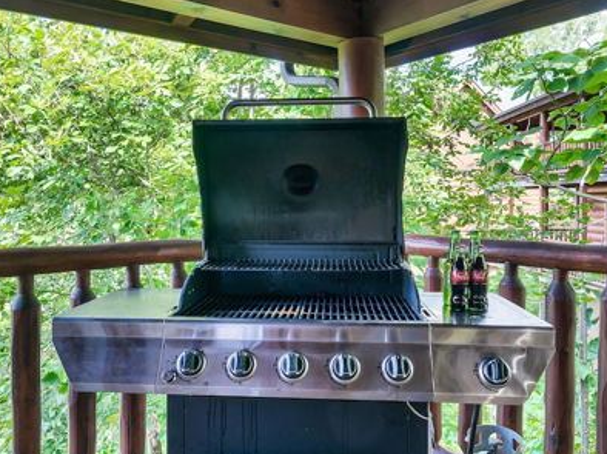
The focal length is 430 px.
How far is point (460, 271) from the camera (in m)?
1.095
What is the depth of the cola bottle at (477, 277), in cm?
108.7
